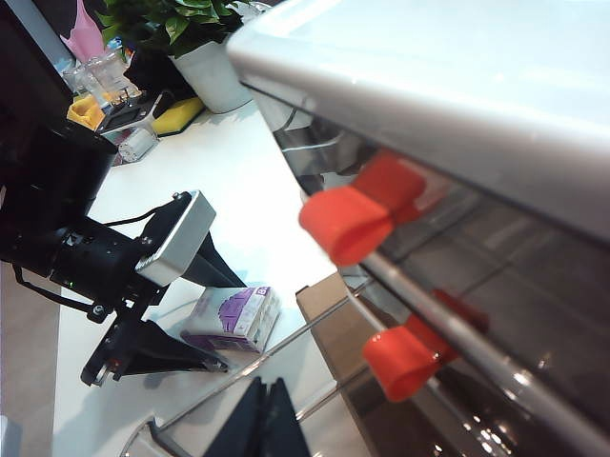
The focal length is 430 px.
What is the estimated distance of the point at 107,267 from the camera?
32.2 cm

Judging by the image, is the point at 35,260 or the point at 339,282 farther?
the point at 35,260

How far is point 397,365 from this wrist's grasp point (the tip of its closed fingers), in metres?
0.03

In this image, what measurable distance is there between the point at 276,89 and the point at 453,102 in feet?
0.17

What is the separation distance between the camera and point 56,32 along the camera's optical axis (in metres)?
3.00

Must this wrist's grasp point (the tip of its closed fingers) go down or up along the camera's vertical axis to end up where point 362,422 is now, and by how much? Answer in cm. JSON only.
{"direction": "down", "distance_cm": 4.9}

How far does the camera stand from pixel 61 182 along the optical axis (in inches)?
12.03

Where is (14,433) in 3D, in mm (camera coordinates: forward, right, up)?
(400, -275, -192)

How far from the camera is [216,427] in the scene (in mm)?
325

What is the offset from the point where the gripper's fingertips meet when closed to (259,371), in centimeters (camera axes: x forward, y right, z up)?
(25.4, -3.2, -7.9)

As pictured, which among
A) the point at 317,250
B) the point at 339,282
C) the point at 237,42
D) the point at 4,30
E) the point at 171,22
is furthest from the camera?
the point at 4,30

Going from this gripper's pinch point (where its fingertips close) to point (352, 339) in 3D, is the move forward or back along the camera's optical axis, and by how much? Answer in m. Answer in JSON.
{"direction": "forward", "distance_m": 0.130}

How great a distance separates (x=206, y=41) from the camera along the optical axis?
0.76 meters

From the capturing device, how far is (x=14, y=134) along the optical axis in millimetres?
291

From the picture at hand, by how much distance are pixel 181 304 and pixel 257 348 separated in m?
0.14

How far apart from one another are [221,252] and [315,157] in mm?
414

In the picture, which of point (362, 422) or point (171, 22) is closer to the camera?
point (362, 422)

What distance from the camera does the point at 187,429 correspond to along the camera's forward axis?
334 millimetres

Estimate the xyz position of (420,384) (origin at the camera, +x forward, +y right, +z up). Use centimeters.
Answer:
(10.9, 2.8, -4.0)

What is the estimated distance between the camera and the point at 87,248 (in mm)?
326

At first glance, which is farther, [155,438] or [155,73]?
[155,73]

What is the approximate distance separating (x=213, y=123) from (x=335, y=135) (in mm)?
829

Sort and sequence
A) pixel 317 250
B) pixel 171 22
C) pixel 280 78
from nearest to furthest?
pixel 280 78 → pixel 317 250 → pixel 171 22

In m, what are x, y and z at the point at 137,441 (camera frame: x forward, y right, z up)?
(0.341, -0.135, -0.168)

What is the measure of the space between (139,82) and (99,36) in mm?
812

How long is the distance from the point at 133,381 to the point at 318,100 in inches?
15.37

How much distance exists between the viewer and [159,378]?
38.5cm
